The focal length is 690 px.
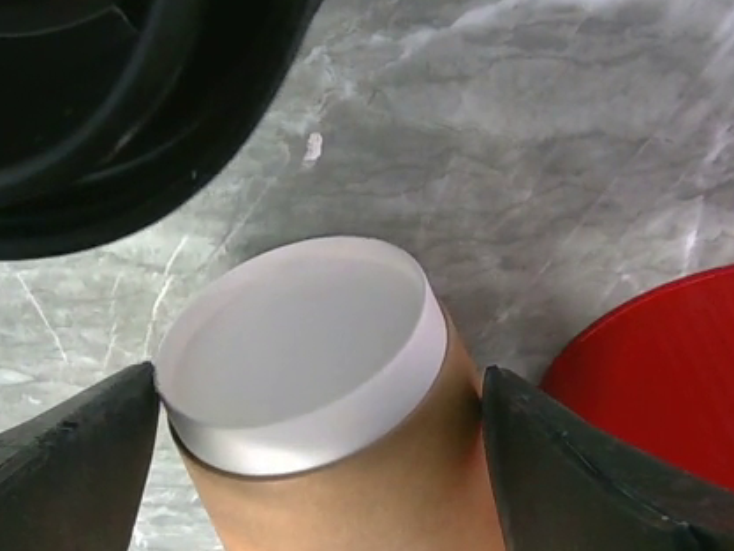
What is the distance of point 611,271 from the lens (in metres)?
0.19

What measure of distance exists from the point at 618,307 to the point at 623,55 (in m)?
0.08

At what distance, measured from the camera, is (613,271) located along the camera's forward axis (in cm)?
18.6

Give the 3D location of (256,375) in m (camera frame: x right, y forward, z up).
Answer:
(-0.022, 0.138, -0.020)

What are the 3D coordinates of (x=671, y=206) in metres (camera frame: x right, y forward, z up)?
(0.074, 0.172, 0.017)

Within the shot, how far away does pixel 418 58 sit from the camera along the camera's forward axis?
0.14 m

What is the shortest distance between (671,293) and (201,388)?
12.6 centimetres

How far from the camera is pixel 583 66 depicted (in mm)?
144

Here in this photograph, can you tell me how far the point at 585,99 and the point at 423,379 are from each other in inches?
2.72

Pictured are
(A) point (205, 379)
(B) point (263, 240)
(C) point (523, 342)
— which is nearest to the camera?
(A) point (205, 379)

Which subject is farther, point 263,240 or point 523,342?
point 523,342

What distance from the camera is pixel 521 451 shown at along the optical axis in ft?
0.39

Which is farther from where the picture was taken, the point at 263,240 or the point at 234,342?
the point at 263,240

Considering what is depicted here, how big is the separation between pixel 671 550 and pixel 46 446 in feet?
0.27

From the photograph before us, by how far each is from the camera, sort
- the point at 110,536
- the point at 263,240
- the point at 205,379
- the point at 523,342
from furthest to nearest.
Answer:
the point at 523,342
the point at 263,240
the point at 205,379
the point at 110,536

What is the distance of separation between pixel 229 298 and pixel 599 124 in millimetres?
91

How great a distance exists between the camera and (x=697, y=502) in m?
0.08

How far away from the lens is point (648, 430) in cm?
16.9

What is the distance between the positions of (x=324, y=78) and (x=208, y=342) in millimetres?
61

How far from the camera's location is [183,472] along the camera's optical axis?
0.24 meters

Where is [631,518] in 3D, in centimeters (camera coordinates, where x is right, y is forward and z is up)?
(2.8, 7.4, -2.6)

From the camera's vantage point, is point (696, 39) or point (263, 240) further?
point (263, 240)

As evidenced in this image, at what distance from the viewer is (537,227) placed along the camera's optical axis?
0.17m
